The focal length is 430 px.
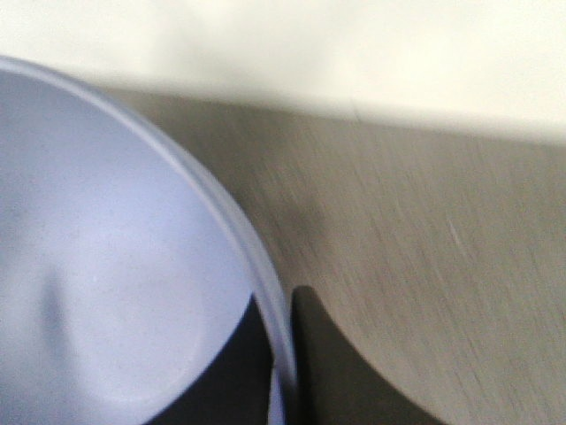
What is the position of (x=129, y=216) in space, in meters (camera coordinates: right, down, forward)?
(-0.052, 0.004, 0.143)

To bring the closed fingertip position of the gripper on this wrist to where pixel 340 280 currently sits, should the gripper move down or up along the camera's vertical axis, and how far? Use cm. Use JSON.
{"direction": "down", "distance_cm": 2.6}

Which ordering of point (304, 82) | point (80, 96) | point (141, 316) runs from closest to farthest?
1. point (80, 96)
2. point (141, 316)
3. point (304, 82)

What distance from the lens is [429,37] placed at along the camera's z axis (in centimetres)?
33.5

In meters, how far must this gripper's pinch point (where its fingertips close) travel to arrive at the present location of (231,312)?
0.032

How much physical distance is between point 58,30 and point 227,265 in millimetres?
394

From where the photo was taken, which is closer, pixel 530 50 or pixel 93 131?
pixel 93 131

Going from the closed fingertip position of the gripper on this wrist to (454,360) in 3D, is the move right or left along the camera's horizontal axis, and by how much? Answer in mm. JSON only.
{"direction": "right", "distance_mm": 113}

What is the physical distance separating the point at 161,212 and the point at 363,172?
251 millimetres

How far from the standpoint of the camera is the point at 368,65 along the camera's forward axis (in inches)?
14.67

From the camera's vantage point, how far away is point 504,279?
316mm

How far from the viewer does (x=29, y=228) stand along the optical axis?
14.8cm

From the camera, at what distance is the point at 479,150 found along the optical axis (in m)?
0.366

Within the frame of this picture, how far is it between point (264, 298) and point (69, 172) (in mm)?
78

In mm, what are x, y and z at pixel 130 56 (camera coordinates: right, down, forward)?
(-154, -145, 430)

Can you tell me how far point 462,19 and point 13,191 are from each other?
1.004ft

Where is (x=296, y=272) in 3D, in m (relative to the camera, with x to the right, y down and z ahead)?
(0.008, 0.053, 0.332)

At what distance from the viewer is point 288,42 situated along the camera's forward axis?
0.370 meters

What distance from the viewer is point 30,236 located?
149mm

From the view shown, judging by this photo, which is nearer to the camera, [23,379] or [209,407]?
[209,407]

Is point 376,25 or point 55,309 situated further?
point 376,25

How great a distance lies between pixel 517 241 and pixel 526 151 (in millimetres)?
82

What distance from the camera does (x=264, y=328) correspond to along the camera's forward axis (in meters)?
0.091

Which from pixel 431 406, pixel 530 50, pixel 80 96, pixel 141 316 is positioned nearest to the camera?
pixel 80 96

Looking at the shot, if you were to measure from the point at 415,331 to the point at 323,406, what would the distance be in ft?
0.860

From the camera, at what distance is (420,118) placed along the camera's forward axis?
0.387 meters

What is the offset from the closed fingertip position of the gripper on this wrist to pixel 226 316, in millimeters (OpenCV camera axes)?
(-20, 6, 27)
